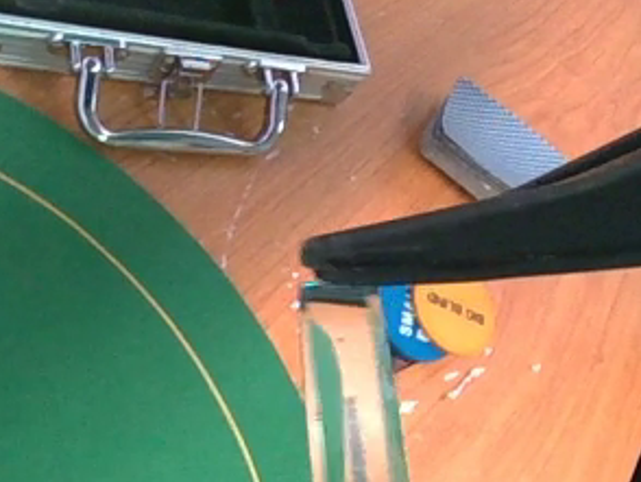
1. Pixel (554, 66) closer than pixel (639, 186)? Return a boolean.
false
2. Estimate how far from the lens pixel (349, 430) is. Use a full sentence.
Seen from the camera, pixel (349, 430) lies at a depth of 0.103 m.
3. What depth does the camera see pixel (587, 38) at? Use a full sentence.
The depth of pixel (587, 38) is 0.640 m.
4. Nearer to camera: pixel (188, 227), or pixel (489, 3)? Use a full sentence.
Comparing pixel (188, 227) with pixel (489, 3), the nearer to the camera is pixel (188, 227).
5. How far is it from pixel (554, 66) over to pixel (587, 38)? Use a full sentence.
The Euclidean distance from pixel (554, 66) to pixel (587, 38) measures 0.063 m.
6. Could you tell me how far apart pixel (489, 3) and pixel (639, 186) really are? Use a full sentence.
Going straight from pixel (489, 3) to pixel (639, 186) covers 0.532 m.
